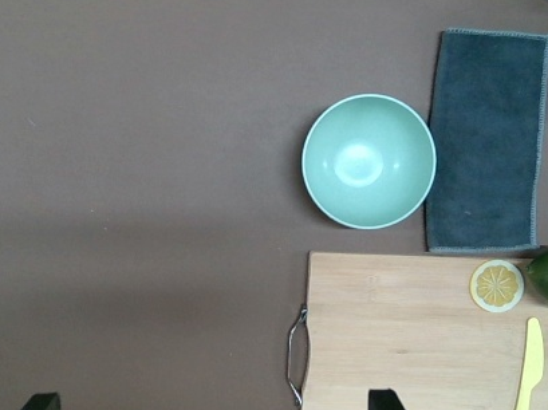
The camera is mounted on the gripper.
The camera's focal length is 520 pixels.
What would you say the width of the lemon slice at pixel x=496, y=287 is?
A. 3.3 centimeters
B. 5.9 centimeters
B
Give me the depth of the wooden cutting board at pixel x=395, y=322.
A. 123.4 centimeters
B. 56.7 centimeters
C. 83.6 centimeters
B
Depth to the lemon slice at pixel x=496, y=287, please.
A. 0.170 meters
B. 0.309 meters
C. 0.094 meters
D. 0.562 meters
D
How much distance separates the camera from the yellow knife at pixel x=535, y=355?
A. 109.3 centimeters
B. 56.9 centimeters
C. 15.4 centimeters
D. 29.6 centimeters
B
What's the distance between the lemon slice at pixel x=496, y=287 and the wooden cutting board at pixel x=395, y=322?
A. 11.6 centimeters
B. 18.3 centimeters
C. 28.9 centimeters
A
